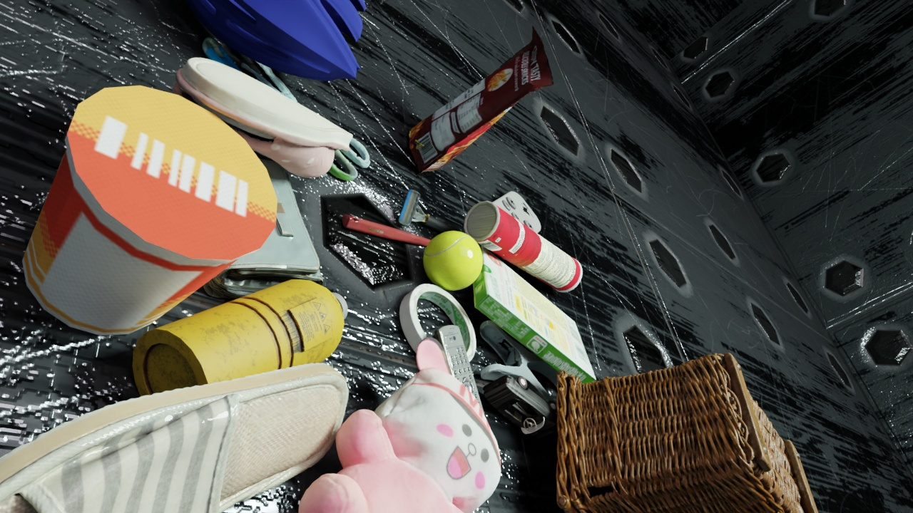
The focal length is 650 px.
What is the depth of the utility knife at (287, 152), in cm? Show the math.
Opposite edges: (211, 37), (314, 177)
Actual size parallel to the image plane ≈ 17.8 cm
Apparent size = √((314 - 211)² + (177 - 37)²) = 174 px
Depth = focal length × actual size / apparent size = 650 × 17.8 / 174 = 66.5 cm
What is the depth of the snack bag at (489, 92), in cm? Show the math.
Opposite edges: (414, 162), (545, 54)
Actual size parallel to the image plane ≈ 21.3 cm
Apparent size = √((545 - 414)² + (162 - 54)²) = 170 px
Depth = focal length × actual size / apparent size = 650 × 21.3 / 170 = 81.4 cm
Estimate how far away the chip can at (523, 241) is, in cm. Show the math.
Opposite edges: (468, 211), (577, 286)
Actual size parallel to the image plane ≈ 17.0 cm
Apparent size = √((577 - 468)² + (286 - 211)²) = 132 px
Depth = focal length × actual size / apparent size = 650 × 17.0 / 132 = 83.7 cm
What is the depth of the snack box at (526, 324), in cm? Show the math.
Opposite edges: (473, 282), (595, 379)
Actual size parallel to the image plane ≈ 18.4 cm
Apparent size = √((595 - 473)² + (379 - 282)²) = 156 px
Depth = focal length × actual size / apparent size = 650 × 18.4 / 156 = 76.7 cm
